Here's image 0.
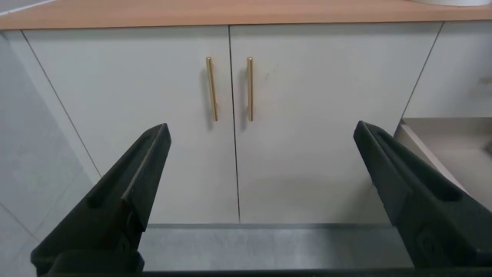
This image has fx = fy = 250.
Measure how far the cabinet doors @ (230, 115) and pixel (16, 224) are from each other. 50.1 centimeters
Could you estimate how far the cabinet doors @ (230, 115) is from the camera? 58.1 centimeters
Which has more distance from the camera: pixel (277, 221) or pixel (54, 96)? Pixel (277, 221)
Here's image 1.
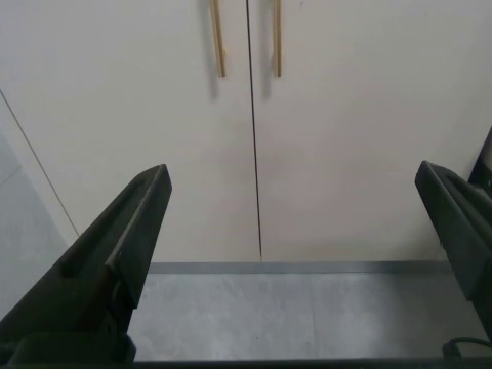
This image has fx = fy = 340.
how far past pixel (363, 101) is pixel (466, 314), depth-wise 22.3 centimeters
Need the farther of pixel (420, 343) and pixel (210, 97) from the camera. Pixel (420, 343)
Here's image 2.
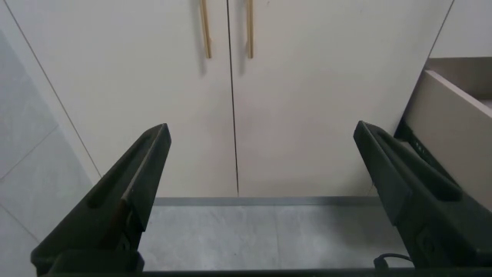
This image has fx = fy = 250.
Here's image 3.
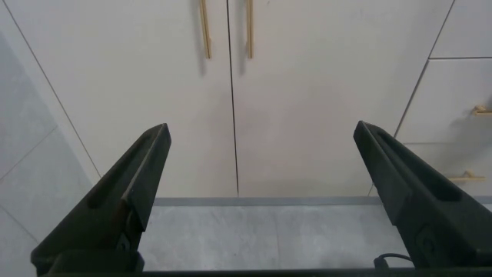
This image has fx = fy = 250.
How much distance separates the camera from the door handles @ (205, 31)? 44.6 centimeters
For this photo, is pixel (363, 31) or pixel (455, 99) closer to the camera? Pixel (363, 31)
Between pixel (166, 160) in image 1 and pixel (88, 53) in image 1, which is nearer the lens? Pixel (88, 53) in image 1
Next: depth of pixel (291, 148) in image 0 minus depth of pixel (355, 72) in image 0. 13.0 centimeters
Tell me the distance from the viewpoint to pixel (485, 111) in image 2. 40.2 centimeters
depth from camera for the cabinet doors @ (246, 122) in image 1 55.0 centimeters
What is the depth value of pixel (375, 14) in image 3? 44.7 centimeters
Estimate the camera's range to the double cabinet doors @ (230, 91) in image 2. 54.5 centimeters
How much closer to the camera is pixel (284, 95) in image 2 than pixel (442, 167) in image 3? 13.1 centimeters
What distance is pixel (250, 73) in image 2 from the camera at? 51.8 centimeters
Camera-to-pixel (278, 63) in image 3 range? 50.4 centimeters
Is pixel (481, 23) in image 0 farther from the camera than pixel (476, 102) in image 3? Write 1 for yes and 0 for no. 0
